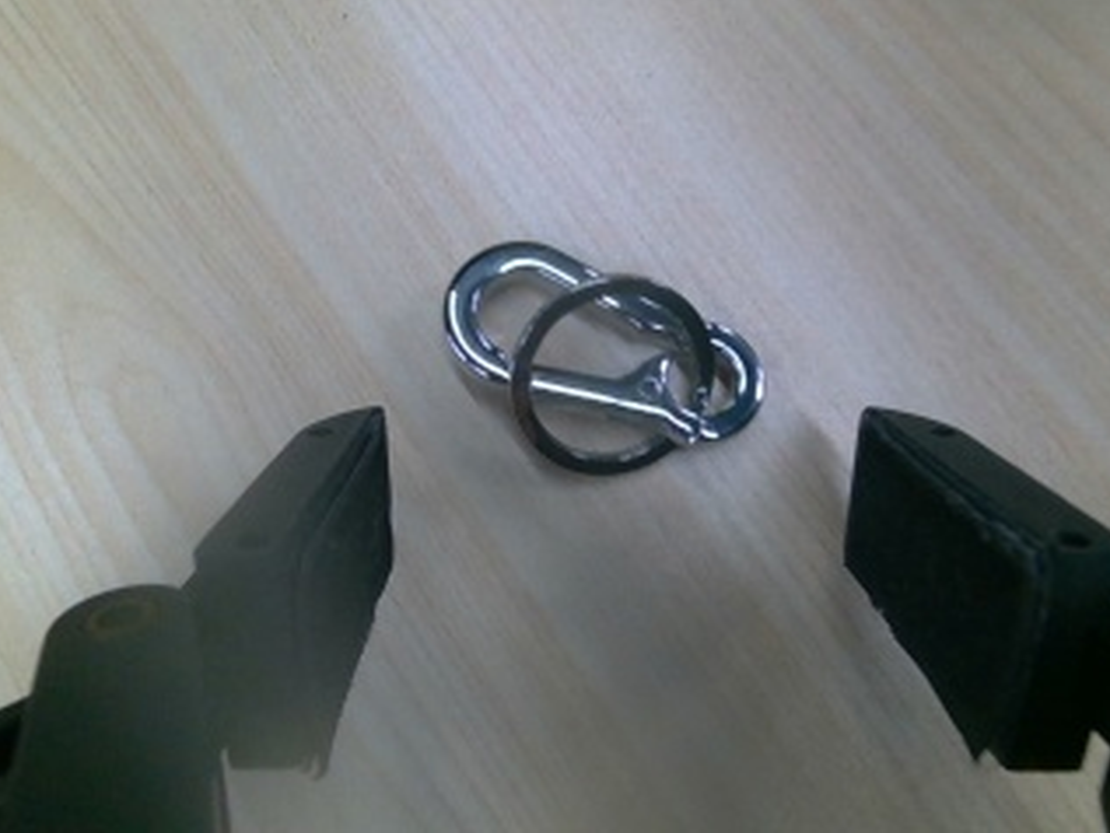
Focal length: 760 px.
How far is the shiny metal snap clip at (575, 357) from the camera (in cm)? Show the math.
Actual span ≈ 4.7 cm
Edges: (450, 295), (726, 432)
Span in the image = √((726 - 450)² + (432 - 295)²) = 308 px
Depth = focal length · actual span / span in the image = 760 · 4.7 / 308 = 11.6 cm
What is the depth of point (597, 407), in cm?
11.6
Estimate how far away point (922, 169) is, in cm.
11.9
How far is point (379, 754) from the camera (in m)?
0.12
